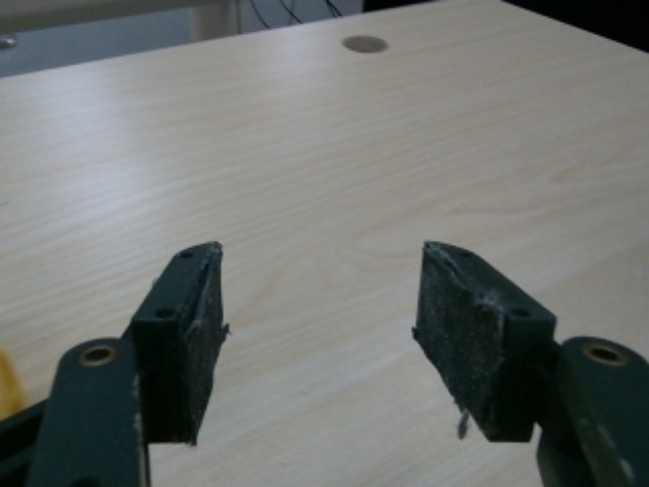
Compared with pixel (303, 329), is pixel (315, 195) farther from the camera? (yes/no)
Yes.

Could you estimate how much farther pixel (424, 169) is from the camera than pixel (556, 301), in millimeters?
82 mm.

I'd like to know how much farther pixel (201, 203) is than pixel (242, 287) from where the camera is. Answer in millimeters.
46 mm.

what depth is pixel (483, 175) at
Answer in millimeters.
326 mm.

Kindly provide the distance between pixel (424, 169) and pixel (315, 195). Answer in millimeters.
88 mm.

